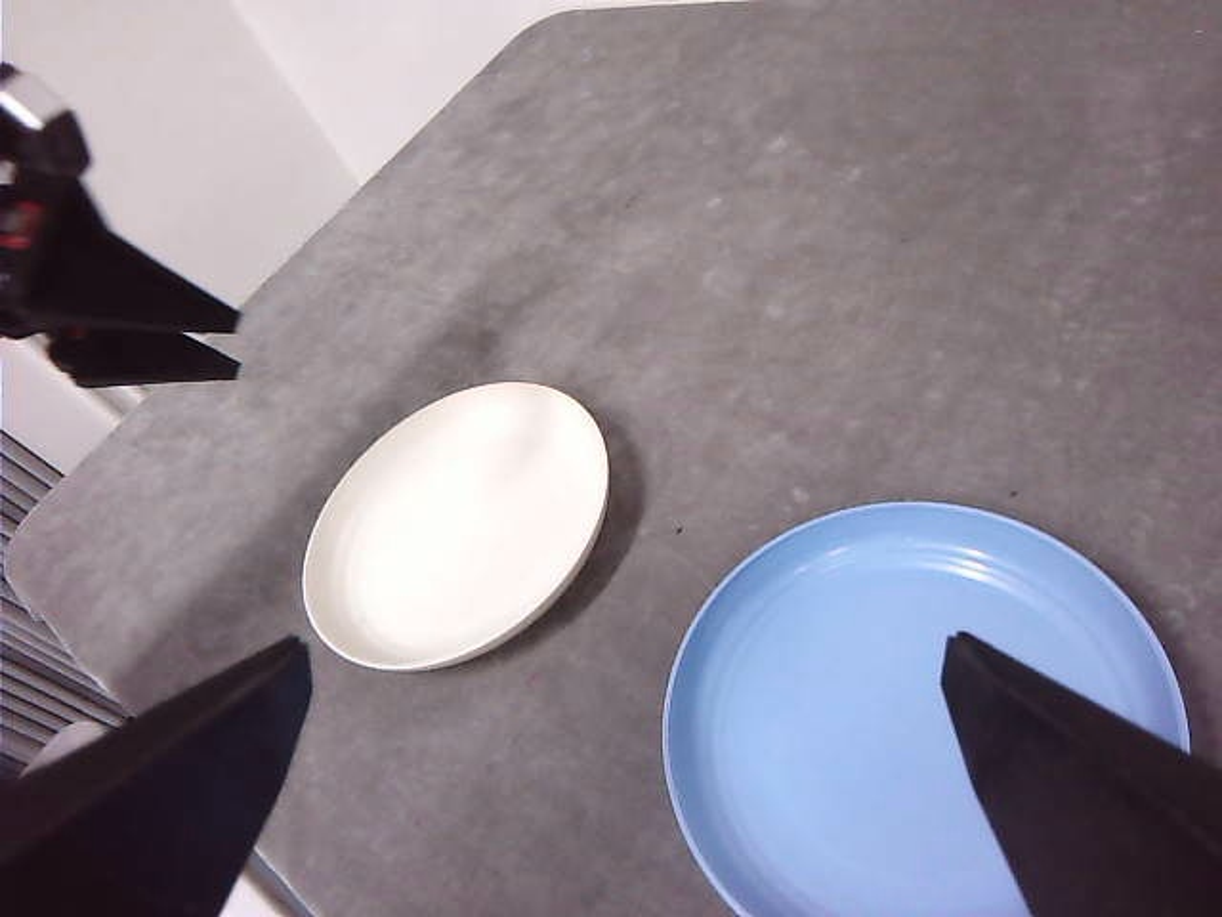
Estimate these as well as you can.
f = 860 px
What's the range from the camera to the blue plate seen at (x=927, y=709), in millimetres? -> 362 millimetres.
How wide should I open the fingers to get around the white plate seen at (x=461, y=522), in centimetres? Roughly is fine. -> That'd be about 20 centimetres.
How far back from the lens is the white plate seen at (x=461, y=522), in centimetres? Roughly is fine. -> That's 53 centimetres.
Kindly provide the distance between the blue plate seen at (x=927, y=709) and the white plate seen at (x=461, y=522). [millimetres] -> The distance is about 289 millimetres.
